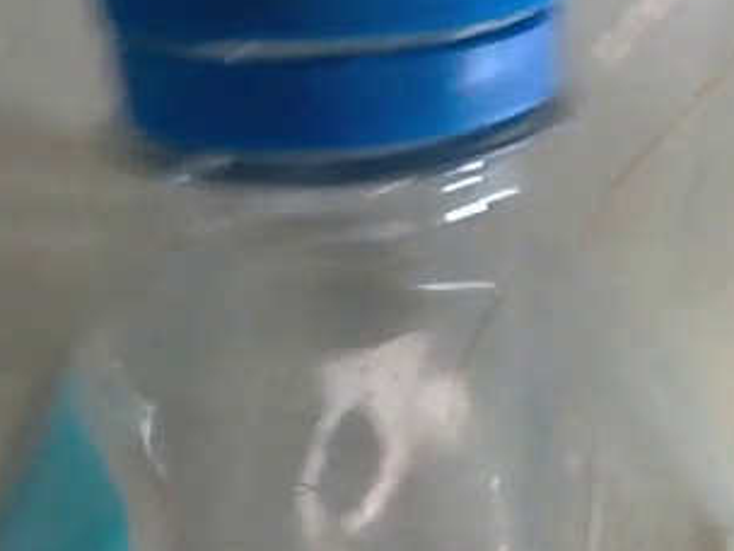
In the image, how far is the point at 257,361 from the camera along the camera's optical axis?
0.309 feet

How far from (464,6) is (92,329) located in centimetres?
5.1

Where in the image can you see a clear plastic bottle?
(336, 431)

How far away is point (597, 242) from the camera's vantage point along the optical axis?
0.336 feet

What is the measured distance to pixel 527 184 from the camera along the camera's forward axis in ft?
0.32

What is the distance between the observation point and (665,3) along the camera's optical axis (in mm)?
91

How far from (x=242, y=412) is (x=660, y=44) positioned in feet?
0.18

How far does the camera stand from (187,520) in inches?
3.68

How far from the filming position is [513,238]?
10.0cm

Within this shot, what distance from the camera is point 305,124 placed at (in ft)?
0.27

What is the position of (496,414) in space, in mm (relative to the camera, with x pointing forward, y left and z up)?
(101, -14, -14)

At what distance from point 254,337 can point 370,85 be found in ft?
0.09

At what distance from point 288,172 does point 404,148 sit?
0.44 inches

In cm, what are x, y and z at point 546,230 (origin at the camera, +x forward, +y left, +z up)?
(10.1, -1.9, 0.5)

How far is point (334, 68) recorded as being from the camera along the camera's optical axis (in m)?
0.08
